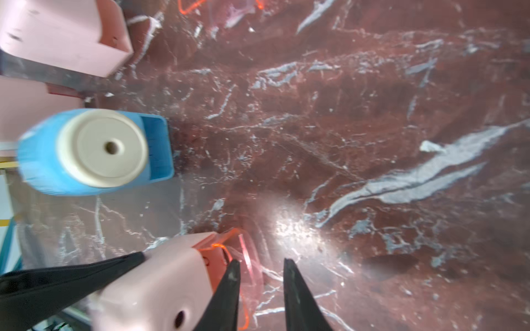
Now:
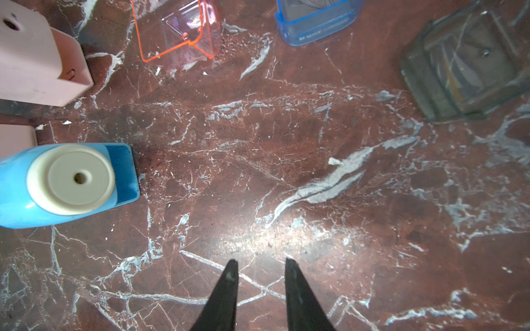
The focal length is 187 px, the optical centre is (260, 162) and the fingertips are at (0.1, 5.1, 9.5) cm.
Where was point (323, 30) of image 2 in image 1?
out of view
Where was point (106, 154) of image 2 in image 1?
[140, 125]
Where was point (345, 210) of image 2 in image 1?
[441, 218]
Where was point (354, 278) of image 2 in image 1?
[444, 315]
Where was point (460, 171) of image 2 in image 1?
out of view
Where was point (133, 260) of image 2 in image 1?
[165, 240]
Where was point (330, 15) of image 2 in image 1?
out of view
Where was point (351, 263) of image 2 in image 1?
[441, 293]
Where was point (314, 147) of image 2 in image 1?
[399, 126]
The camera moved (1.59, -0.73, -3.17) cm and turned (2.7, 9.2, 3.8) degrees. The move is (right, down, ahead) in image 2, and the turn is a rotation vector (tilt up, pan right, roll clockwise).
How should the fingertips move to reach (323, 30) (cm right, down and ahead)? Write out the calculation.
Same point in image 1: out of view, so can't triangulate
Depth by eye ≈ 13.5 cm
Right of the camera ≈ 4.6 cm
Down from the camera ≈ -9.0 cm
From the fingertips = (right, down, depth) - fingertips = (4.6, -9.0, 13.5) - (0.1, 5.1, 9.5) = (4.5, -14.1, 4.0) cm
Between the fingers? no
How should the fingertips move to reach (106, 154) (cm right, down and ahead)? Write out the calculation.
Same point in image 1: (140, 125)
Lens distortion: small
Corrected for the turn = (140, 125) rotated by (-2.7, -9.2, -3.8) degrees = (91, 140)
Parallax in x = 91 - 106 = -15 px
Pixels from centre = 91 - 260 = -169 px
Depth = (focal length × move right - pixels from centre × move ahead) / parallax = (187 × 1.59 - (-169) × (-3.17)) / (-15) = (297.33 - 535.73) / (-15) = -238.4 / (-15) = 15.9 cm
Right of the camera = (x - centre x) × depth / focal length = (106 - 260) × 15.9 / 187 = -13.1 cm
Down from the camera = (y - centre y) × depth / focal length = (154 - 162) × 15.9 / 187 = -0.7 cm
From the fingertips = (right, down, depth) - fingertips = (-13.1, -0.7, 15.9) - (0.1, 5.1, 9.5) = (-13.2, -5.8, 6.4) cm
Between the fingers? no
